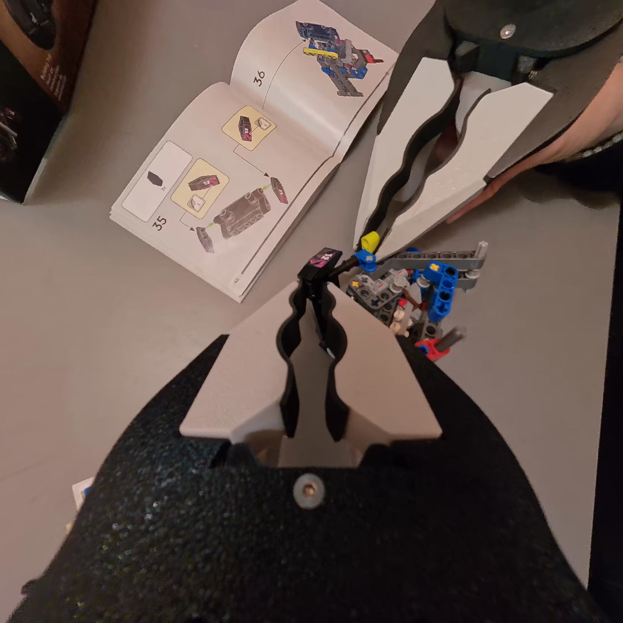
In the actual world, the spot at pixel (551, 25) is how far from the spot at pixel (277, 2) in millimetres? 226 millimeters
Give the range difference of the spot at pixel (526, 212) relative to the spot at pixel (554, 107). (in millimetres) 114 millimeters
Looking at this photo, what's the depth of the spot at pixel (528, 199) in millimetres? 230 millimeters
Which has the lower depth value, the spot at pixel (426, 278) or the spot at pixel (277, 2)? the spot at pixel (426, 278)
Find the distance between the spot at pixel (213, 95) and the camera. (in millimetres) 185 millimeters
Estimate depth: the spot at pixel (551, 25). (in millimetres) 111 millimeters
The spot at pixel (526, 212) from the spot at pixel (426, 278), distance in millimetres? 164 millimeters
